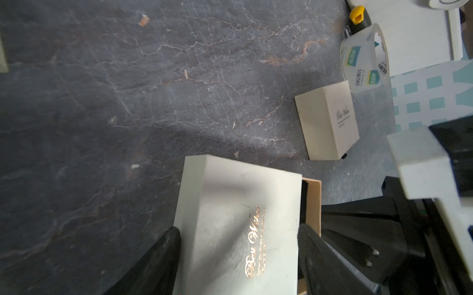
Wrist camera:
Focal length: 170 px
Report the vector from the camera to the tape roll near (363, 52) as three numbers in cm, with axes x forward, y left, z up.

27.7, -21.1, 14.3

